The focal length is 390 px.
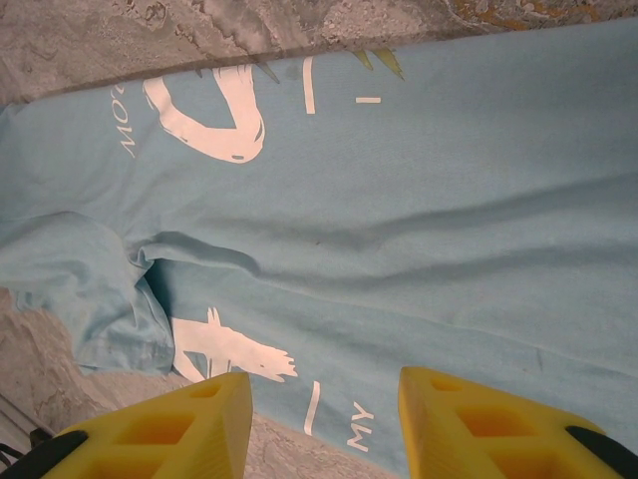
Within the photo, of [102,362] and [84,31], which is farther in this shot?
[102,362]

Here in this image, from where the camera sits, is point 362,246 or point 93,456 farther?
point 362,246

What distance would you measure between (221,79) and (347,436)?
218 millimetres

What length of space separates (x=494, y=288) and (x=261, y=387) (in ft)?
0.54

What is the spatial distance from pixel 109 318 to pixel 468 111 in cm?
32.9

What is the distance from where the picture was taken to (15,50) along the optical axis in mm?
361

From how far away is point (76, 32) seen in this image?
0.30 m

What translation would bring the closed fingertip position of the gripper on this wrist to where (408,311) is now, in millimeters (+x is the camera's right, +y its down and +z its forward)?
(42, 0, 98)

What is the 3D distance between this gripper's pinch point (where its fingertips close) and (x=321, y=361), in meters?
0.14

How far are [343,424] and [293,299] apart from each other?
0.254ft

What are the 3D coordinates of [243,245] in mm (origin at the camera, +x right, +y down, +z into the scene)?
(-48, 4, 244)

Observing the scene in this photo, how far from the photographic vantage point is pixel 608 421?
0.502 feet

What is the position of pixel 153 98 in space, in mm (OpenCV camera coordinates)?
(-110, -93, 253)

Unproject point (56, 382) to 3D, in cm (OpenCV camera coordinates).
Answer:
(-30.1, 16.2, 43.8)

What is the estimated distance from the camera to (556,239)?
15.2 cm

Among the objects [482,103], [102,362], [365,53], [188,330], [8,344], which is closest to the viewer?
[482,103]

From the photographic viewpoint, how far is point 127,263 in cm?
31.3

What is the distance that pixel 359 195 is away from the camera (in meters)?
0.20

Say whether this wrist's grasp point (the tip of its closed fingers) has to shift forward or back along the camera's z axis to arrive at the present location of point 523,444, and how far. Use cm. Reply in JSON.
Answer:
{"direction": "back", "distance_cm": 3.4}

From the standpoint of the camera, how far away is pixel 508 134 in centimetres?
15.5

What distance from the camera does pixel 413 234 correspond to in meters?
0.18

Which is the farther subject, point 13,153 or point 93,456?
point 13,153

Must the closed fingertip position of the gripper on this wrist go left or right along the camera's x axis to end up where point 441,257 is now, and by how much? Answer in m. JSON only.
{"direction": "right", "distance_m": 0.054}

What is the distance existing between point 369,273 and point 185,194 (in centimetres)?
14.2

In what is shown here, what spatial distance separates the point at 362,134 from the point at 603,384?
0.15m

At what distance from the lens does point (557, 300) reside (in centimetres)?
15.6

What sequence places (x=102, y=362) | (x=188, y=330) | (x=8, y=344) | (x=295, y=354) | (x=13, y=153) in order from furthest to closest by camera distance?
(x=8, y=344) → (x=13, y=153) → (x=102, y=362) → (x=188, y=330) → (x=295, y=354)
